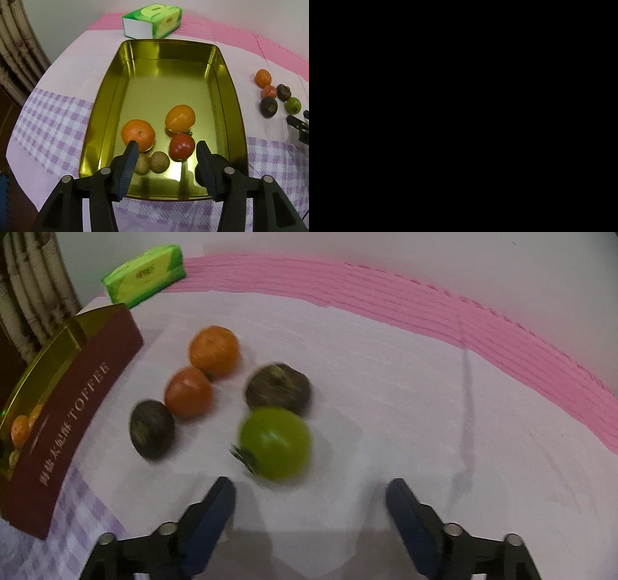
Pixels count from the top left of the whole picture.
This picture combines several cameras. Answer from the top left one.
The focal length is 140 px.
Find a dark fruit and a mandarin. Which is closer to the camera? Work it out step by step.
Dark fruit: pixel (216, 161), depth ~ 8.5 cm
Mandarin: pixel (137, 133), depth ~ 15.2 cm
Depths: 8.5 < 15.2
Answer: dark fruit
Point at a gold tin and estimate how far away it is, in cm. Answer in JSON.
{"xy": [233, 99], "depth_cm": 17.1}
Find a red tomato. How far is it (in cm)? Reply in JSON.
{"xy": [182, 146], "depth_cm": 15.2}
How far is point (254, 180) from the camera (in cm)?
6.6
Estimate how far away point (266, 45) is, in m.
0.343
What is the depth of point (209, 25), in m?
0.372
